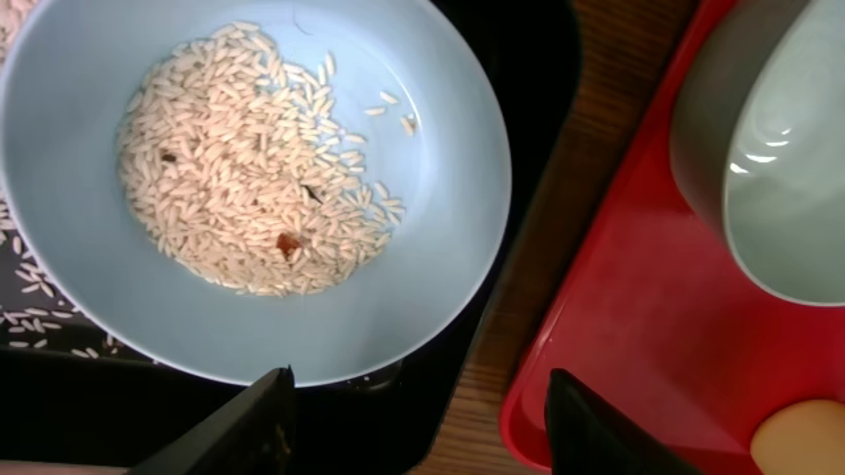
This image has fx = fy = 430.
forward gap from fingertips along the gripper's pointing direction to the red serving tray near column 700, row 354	9.7 cm
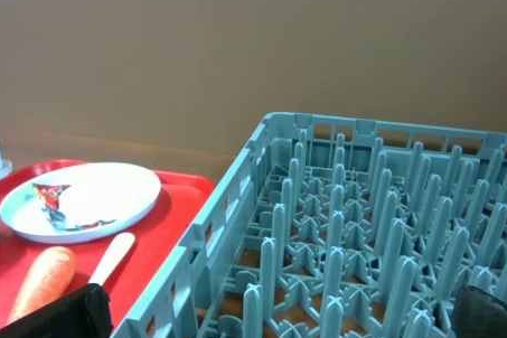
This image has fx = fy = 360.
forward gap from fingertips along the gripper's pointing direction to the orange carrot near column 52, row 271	18.0 cm
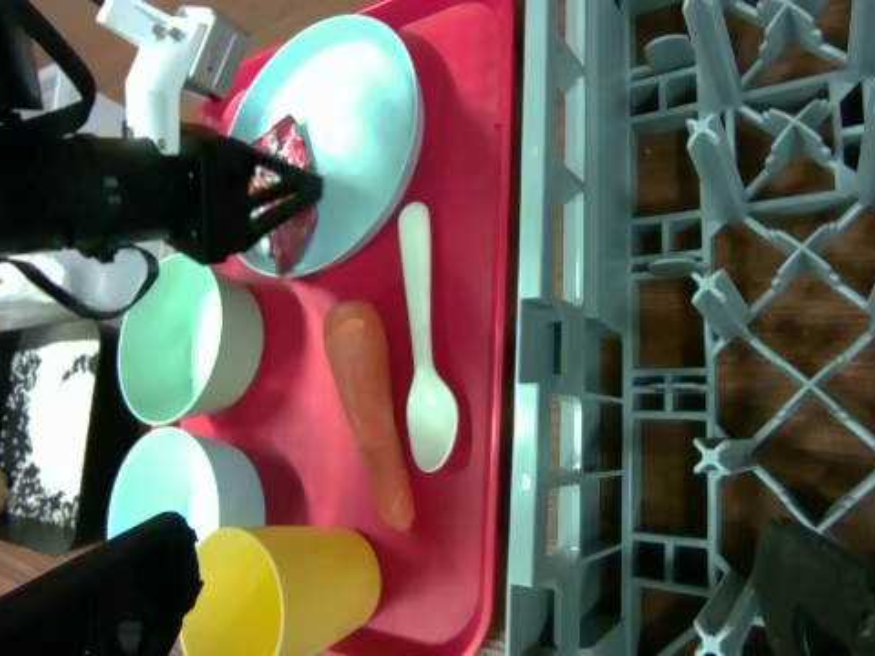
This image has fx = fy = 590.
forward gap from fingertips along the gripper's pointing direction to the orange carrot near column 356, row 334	22.7 cm
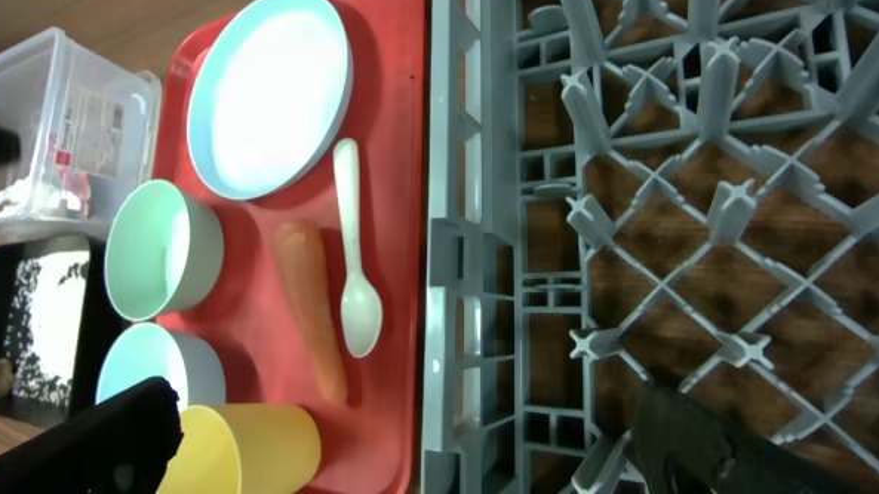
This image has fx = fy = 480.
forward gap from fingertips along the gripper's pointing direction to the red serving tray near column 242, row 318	25.3 cm
